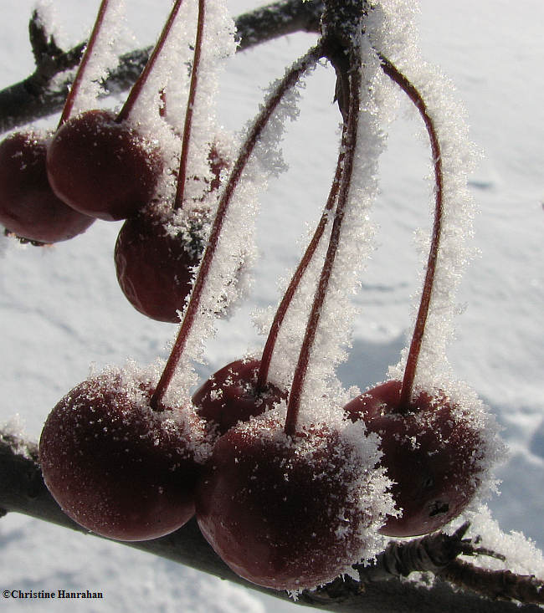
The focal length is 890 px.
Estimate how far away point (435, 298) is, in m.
0.083
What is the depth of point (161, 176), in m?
0.098
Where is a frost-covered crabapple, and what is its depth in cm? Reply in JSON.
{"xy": [289, 503], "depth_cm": 7.4}
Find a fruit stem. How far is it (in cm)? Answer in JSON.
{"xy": [331, 249], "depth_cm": 7.5}
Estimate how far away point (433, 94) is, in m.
0.081
